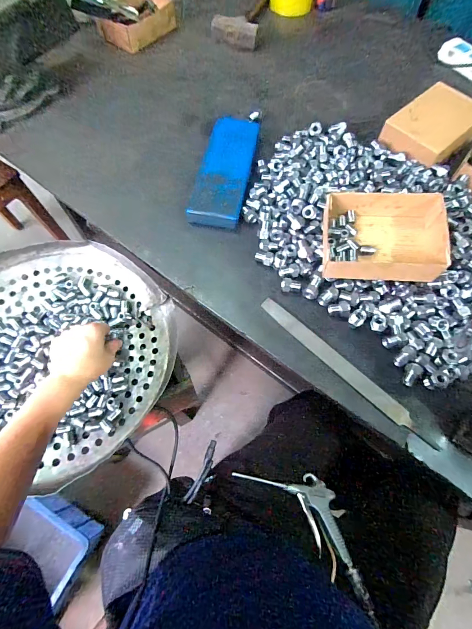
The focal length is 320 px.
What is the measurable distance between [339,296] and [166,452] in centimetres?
74.5

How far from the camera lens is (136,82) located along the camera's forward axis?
71.1 centimetres

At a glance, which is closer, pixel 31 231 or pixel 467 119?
pixel 467 119

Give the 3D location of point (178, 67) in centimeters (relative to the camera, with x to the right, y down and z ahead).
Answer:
(-13.3, -57.0, 73.5)

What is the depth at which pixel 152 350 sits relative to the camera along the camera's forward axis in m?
0.521

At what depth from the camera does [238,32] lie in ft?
2.467

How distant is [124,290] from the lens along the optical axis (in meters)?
0.554

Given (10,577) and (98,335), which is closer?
(10,577)

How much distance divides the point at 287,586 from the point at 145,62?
104.5 centimetres

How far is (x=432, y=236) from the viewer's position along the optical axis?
17.86 inches

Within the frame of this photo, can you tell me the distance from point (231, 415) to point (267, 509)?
50.7 cm

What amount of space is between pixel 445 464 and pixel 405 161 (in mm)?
505

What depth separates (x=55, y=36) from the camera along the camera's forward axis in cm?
66.0

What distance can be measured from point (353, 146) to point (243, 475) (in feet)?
2.045

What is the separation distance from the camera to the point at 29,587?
0.279 m

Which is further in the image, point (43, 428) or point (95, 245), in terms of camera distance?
point (95, 245)

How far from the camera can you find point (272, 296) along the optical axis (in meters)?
0.518

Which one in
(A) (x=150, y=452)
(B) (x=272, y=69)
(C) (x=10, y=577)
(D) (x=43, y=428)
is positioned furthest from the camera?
(A) (x=150, y=452)

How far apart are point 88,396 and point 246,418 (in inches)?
24.15

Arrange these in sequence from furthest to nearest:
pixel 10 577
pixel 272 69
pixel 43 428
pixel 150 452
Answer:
pixel 150 452, pixel 272 69, pixel 43 428, pixel 10 577

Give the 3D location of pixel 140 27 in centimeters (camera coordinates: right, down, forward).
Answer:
(-21.9, -65.6, 72.9)

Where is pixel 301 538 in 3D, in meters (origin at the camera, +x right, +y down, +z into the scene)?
(0.098, 0.334, 0.476)

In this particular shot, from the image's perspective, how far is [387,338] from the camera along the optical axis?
0.465m
